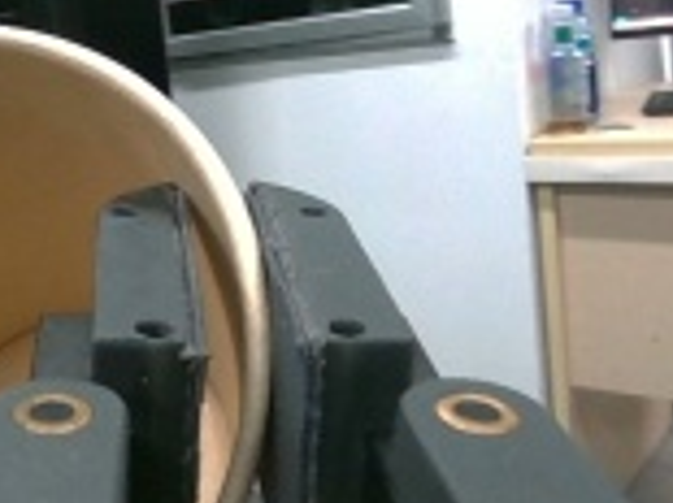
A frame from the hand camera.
Estimate how far from the lens point column 549, row 97 is.
161 centimeters
Which lies at a shorter distance from the camera: point column 570, row 188 or point column 275, row 158?
Point column 570, row 188
Give an estimate of the distance between point column 640, row 106 and point column 549, row 97.
20 centimeters
